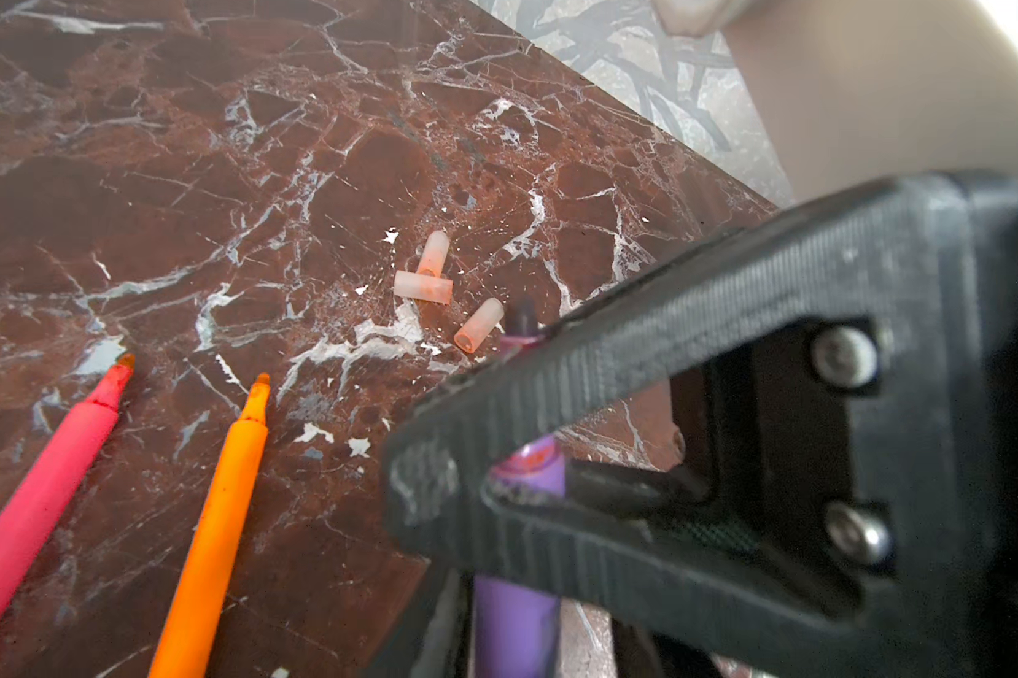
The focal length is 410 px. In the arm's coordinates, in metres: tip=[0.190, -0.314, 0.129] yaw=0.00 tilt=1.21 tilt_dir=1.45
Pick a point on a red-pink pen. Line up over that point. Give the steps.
Red-pink pen: at (62, 456)
Where the gripper would land: (455, 620)
Gap right in the image ~ -0.160 m
Gap up in the image ~ 0.044 m
Image right, in the arm's axes = (cos(yaw), sin(yaw)) = (cos(0.00), sin(0.00)) = (1.000, 0.000)
Image up, in the arm's axes = (-sin(yaw), cos(yaw)) = (0.000, 1.000)
Move = gap right * image right + gap up * image up = -0.160 * (1.000, 0.000) + 0.044 * (0.000, 1.000) = (-0.160, 0.044) m
Goal = tip + move = (0.190, -0.314) + (-0.160, 0.044) = (0.030, -0.270) m
Length of the move = sqrt((-0.160)**2 + 0.044**2) = 0.166 m
Lined up already (within 0.02 m)? 0.166 >= 0.02, so no
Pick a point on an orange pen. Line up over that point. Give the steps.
Orange pen: at (190, 630)
Where the gripper would land: (455, 620)
Gap right in the image ~ -0.094 m
Gap up in the image ~ -0.006 m
Image right, in the arm's axes = (cos(yaw), sin(yaw)) = (cos(0.00), sin(0.00)) = (1.000, 0.000)
Image up, in the arm's axes = (-sin(yaw), cos(yaw)) = (0.000, 1.000)
Move = gap right * image right + gap up * image up = -0.094 * (1.000, 0.000) + (-0.006) * (0.000, 1.000) = (-0.094, -0.006) m
Goal = tip + move = (0.190, -0.314) + (-0.094, -0.006) = (0.096, -0.320) m
Length of the move = sqrt((-0.094)**2 + (-0.006)**2) = 0.094 m
Lined up already (within 0.02 m)? 0.094 >= 0.02, so no
